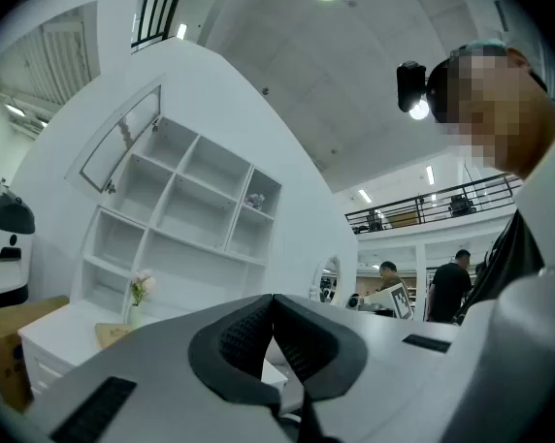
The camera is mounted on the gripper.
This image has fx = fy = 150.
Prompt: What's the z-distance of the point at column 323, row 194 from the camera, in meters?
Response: 1.949

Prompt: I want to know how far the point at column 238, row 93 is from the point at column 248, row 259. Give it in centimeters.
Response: 184.9

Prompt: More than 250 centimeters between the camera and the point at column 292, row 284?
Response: nope

